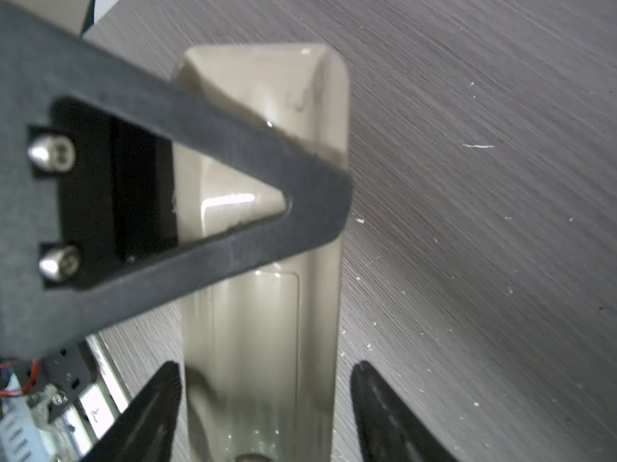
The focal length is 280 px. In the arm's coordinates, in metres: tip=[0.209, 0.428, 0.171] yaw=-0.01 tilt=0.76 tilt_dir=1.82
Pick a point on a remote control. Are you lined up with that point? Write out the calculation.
Remote control: pixel (263, 329)
Where the gripper would land if lowered straight down: (264, 374)
Offset right in the image ≈ 0.006 m
Offset up in the image ≈ 0.016 m
Image right, in the arm's axes = (cos(yaw), sin(yaw)) = (cos(-0.01), sin(-0.01)) = (1.000, -0.010)
Image up, in the arm's axes = (-sin(yaw), cos(yaw)) = (0.010, 1.000)
Move = offset right × image right + offset up × image up = 0.006 × (1.000, -0.010) + 0.016 × (0.010, 1.000) = (0.006, 0.016) m
Target = tip + move = (0.209, 0.428) + (0.006, 0.016) = (0.215, 0.444) m
Length of the move = √(0.006² + 0.016²) = 0.017 m
Lined up (within 0.02 m)? 0.017 < 0.02, so yes
